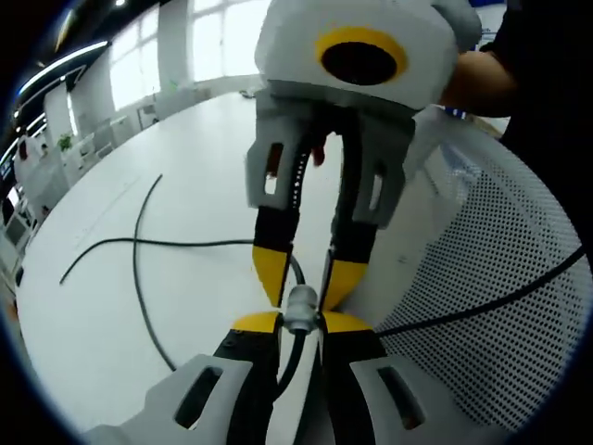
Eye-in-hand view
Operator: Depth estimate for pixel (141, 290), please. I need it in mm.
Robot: Maybe 211 millimetres.
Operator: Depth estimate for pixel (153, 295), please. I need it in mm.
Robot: Maybe 211 millimetres.
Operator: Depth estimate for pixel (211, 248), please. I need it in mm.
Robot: Maybe 278 millimetres.
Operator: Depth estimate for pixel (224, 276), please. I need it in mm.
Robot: Maybe 247 millimetres.
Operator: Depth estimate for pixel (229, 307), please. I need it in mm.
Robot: Maybe 217 millimetres.
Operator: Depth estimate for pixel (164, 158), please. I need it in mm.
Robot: Maybe 511 millimetres.
